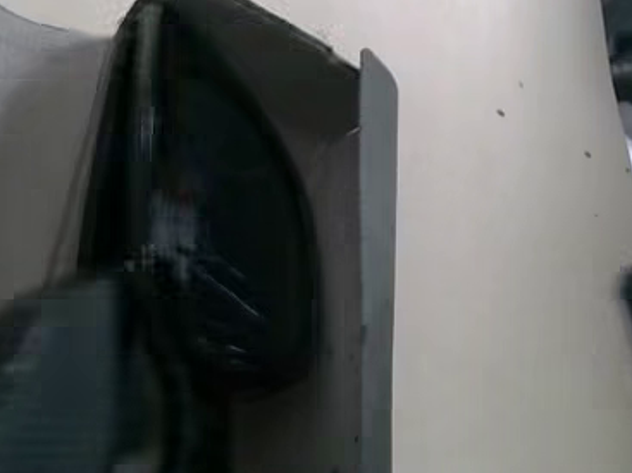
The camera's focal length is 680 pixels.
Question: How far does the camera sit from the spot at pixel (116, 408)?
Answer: Depth: 8.9 centimeters.

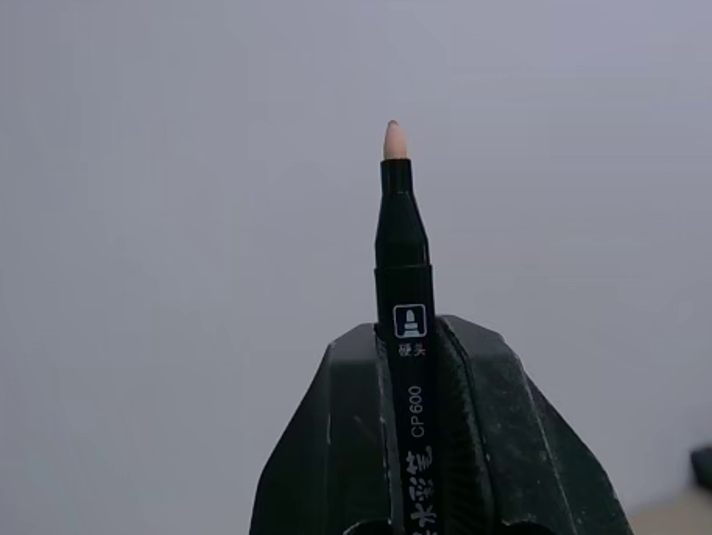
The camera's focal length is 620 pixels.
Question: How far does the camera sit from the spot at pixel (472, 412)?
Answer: Depth: 7.2 centimeters.

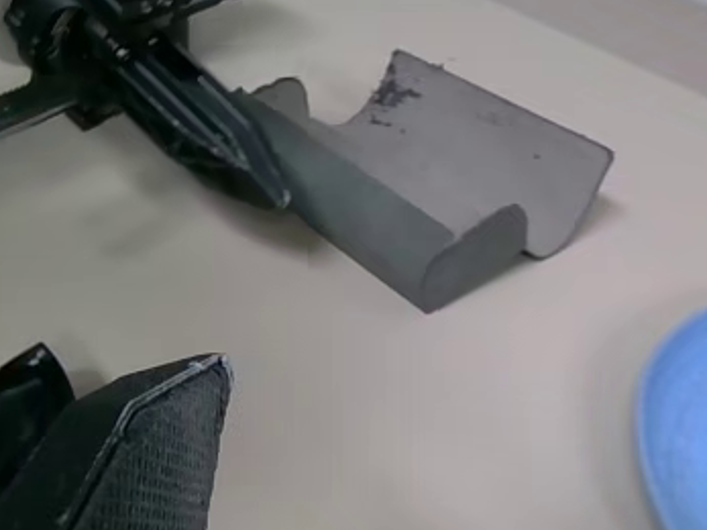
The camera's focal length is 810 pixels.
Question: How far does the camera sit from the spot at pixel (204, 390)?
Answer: Depth: 9.4 centimeters.

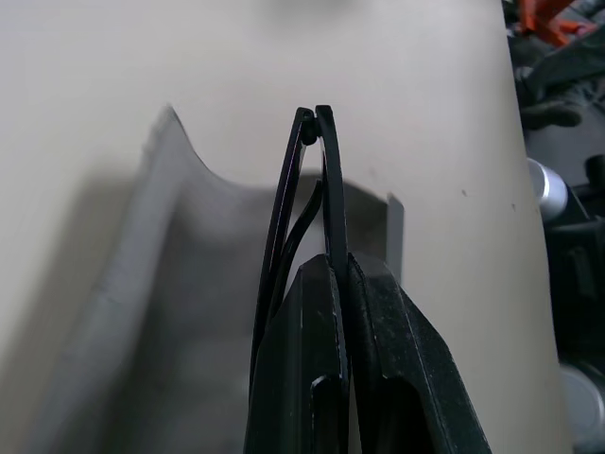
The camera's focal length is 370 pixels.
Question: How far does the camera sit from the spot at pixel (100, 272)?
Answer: Depth: 13.4 centimeters.

